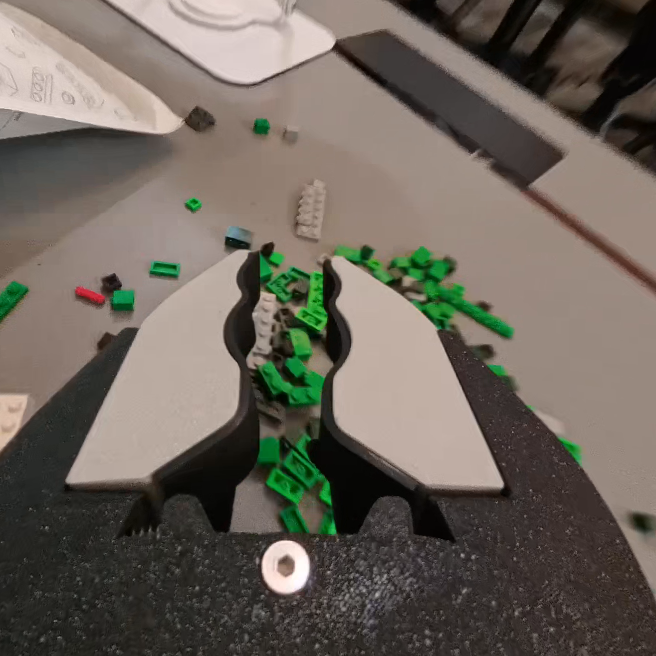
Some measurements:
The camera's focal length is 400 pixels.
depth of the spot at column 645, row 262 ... 0.358 m
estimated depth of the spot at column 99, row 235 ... 0.220 m
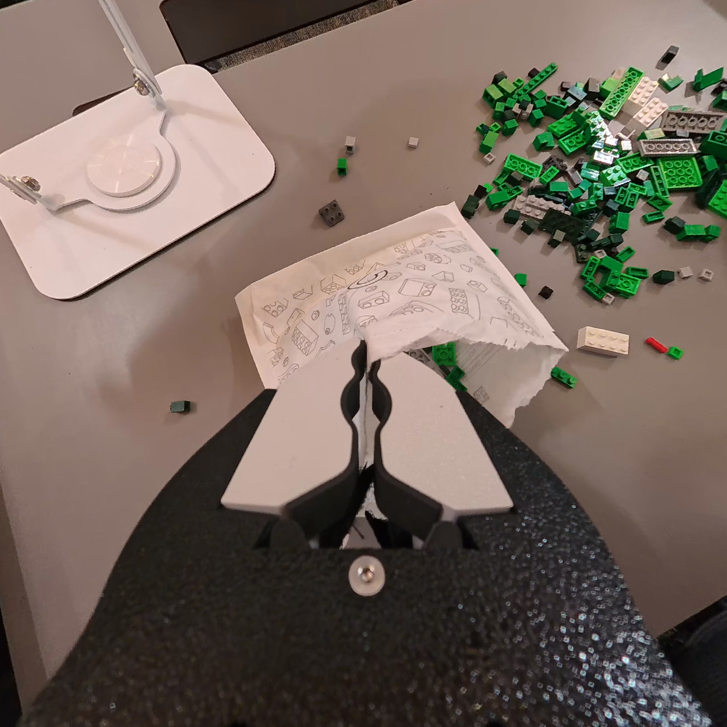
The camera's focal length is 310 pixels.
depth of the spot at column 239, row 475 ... 0.069 m
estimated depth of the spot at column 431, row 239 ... 0.209 m
